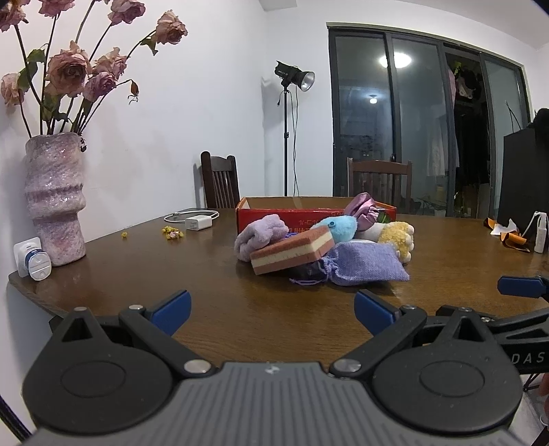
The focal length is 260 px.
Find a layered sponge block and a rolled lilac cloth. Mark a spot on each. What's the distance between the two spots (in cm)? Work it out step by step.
Layered sponge block: at (292, 250), depth ~ 31.4 cm
Rolled lilac cloth: at (261, 235), depth ~ 34.0 cm
Gap across the image ~ 4.3 cm
Depth gap = 34.0 - 31.4 = 2.6 cm
Total distance = sqrt(gap across the image**2 + depth gap**2) = sqrt(4.3**2 + 2.6**2) = 5.0 cm
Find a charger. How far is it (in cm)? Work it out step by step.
Position in the image: (197, 222)
Edges: (184, 224), (212, 221)
Size in the image = sqrt((212 - 184)**2 + (224 - 221)**2) = 28 px
Actual size ~ 7.1 cm
Depth = focal length * actual size / size in the image = 260 * 7.1 / 28 = 65.9 cm
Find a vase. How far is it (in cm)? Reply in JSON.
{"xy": [55, 199], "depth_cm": 32.2}
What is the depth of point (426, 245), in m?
0.464
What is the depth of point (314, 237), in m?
0.309
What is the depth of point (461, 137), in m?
2.571
